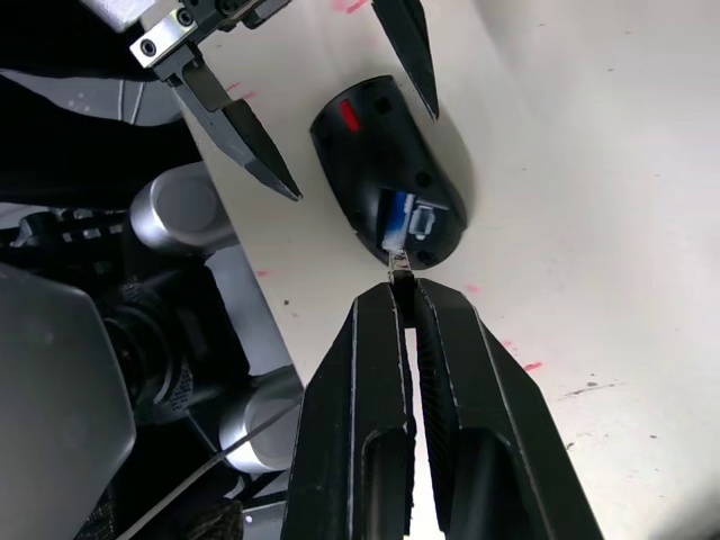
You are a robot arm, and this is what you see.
How far from the camera would you say the tiny receiver at <396, 259> is? No need to be exact.
Answer:
Roughly 108 mm.
What's the length of the vector from point <335, 224> to the tiny receiver at <396, 259>? No need to be exact.
Answer:
Roughly 158 mm.
If you measured from the camera, how much farther would point <169, 191> be than point <619, 471>? No need to be exact.
Answer:
Roughly 205 mm.
Which one is closer up, point <339, 335> or point <296, 332>?
Answer:
Point <339, 335>.
Between point <339, 335> and point <619, 471>, how far is it? No need to be exact.
Answer:
Roughly 230 mm.
